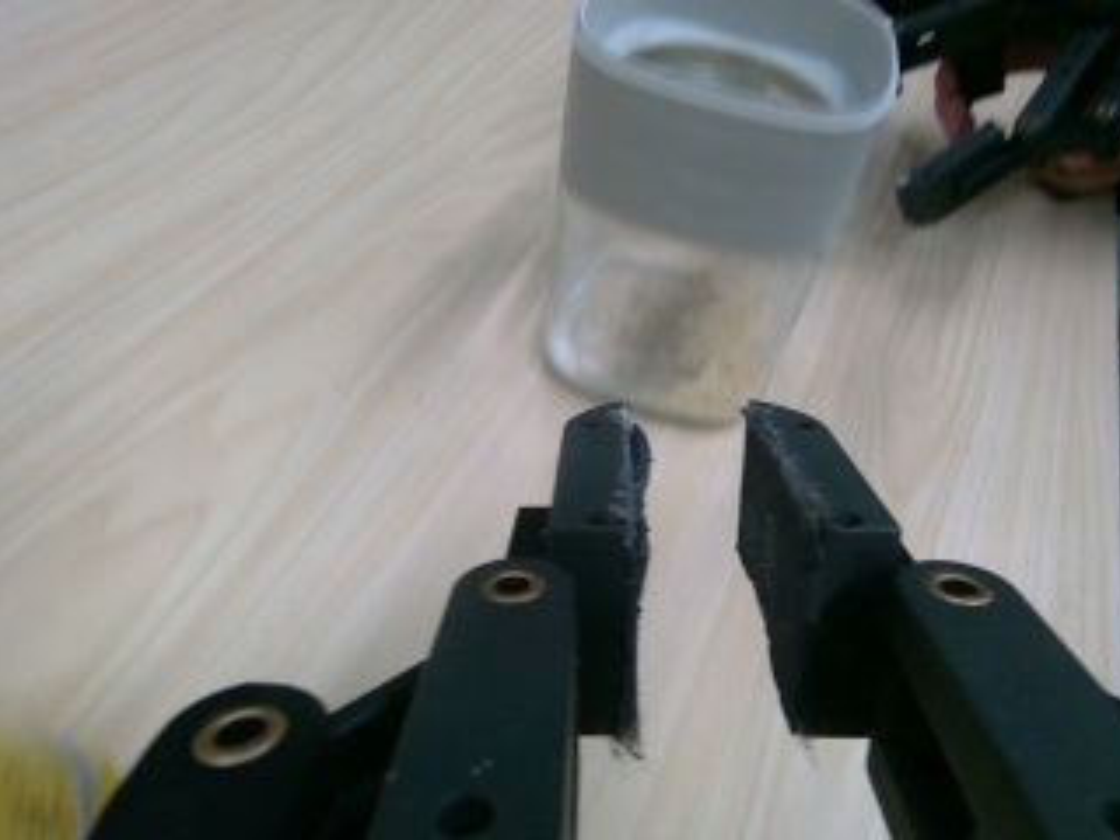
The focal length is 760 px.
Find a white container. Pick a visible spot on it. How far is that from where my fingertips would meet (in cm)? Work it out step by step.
Where the fingertips would meet: at (688, 470), depth ≈ 11.4 cm
White container: at (691, 313), depth ≈ 20.0 cm
Ahead = object depth - fingertip depth = 20.0 - 11.4 = 8.6 cm
Right of the fingertips ≈ 0.8 cm
Down from the fingertips ≈ -3.6 cm
Straight-line distance = √(ahead² + right² + down²) = √(8.6² + 0.8² + (-3.6)²) = 9.4 cm
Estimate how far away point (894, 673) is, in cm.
7.4
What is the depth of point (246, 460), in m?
0.202
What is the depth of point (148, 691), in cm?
16.3
